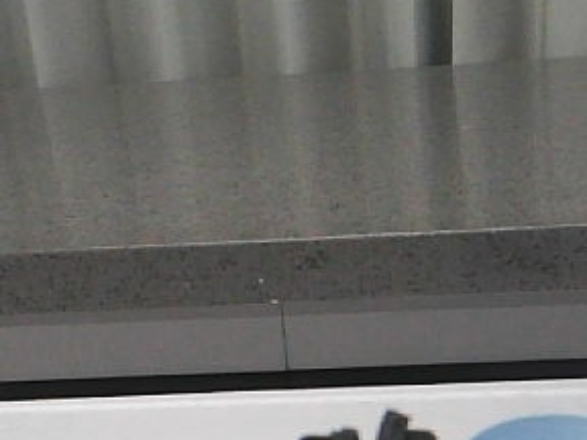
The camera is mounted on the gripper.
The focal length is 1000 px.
Measured from the camera, the farther of the spot at pixel (x=463, y=353) and the spot at pixel (x=72, y=51) is the spot at pixel (x=72, y=51).
Along the camera's viewing axis, the spot at pixel (x=312, y=27) is 1.180 m out.
The spot at pixel (x=512, y=216) appears at a camera distance of 0.571 m.
The actual distance between the spot at pixel (x=463, y=353) and the spot at pixel (x=72, y=51) is close to 0.777 m.
From the look of it, the spot at pixel (x=7, y=273) is 0.598 m from the camera.
